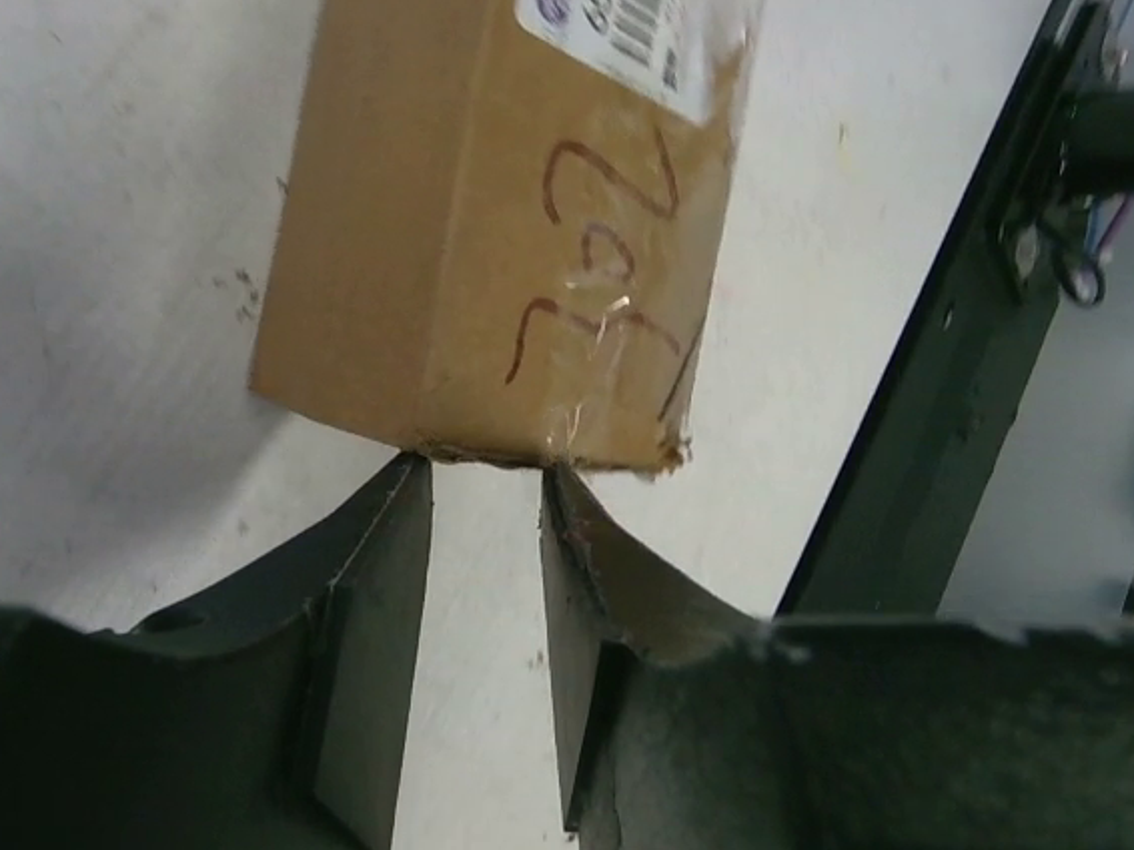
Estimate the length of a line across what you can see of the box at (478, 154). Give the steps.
Real size ≈ 9.4 cm
Endpoints: (302, 123), (726, 198)
Size in the image = √((726 − 302)² + (198 − 123)²) = 431 px
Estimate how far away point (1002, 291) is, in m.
0.45
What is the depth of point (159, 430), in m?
0.17
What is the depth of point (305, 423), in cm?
19.2
